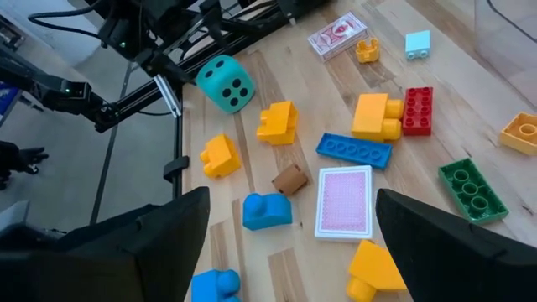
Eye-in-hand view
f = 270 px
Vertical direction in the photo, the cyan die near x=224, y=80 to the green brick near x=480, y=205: down.
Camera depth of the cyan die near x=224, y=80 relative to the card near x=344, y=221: farther.
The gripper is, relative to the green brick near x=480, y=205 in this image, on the left.
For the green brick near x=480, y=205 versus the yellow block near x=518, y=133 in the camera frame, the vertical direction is down.
